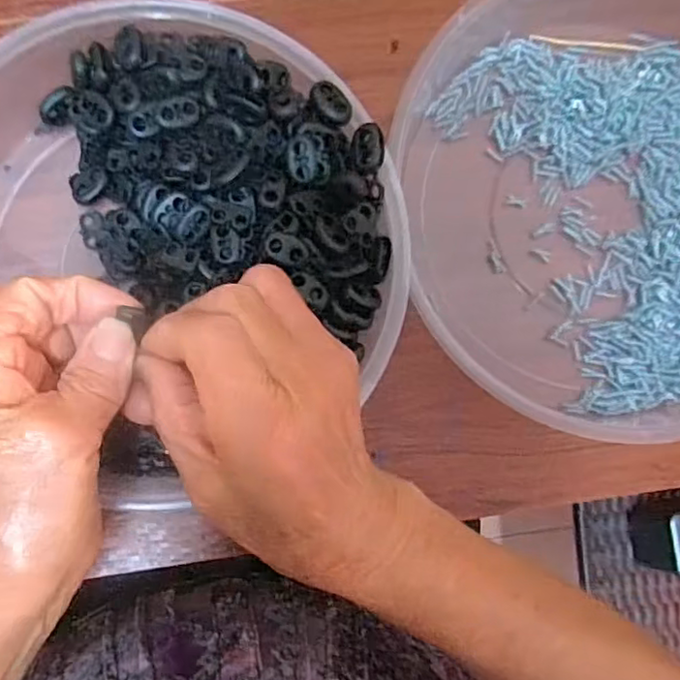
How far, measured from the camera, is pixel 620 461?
13.63 inches

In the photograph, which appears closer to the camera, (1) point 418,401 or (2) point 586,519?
(1) point 418,401

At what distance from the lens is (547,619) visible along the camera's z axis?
251 millimetres

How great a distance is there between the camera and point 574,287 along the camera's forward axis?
1.153 ft

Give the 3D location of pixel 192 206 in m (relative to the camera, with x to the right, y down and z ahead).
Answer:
(-0.071, -0.060, 0.294)

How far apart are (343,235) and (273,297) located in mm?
81

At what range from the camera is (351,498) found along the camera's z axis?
213 millimetres

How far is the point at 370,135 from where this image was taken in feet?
0.975

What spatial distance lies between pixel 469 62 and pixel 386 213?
115 mm

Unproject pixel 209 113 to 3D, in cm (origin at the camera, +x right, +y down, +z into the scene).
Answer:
(-6.2, -10.1, 29.5)

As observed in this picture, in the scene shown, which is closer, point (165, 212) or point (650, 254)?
point (165, 212)

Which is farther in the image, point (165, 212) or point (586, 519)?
point (586, 519)

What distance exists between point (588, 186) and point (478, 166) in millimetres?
61

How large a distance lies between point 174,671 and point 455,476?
0.175m

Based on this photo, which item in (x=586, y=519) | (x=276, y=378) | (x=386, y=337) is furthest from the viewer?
(x=586, y=519)

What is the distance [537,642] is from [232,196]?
23.3 cm

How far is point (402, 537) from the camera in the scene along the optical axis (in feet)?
0.749

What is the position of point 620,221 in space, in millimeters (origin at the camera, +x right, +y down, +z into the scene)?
(145, -58, 365)

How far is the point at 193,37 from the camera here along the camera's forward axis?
30.7 centimetres

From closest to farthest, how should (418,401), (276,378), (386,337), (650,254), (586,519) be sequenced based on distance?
(276,378) → (386,337) → (418,401) → (650,254) → (586,519)

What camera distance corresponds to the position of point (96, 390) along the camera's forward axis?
8.33 inches

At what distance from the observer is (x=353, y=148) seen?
297 mm

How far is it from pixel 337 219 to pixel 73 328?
12.9 cm
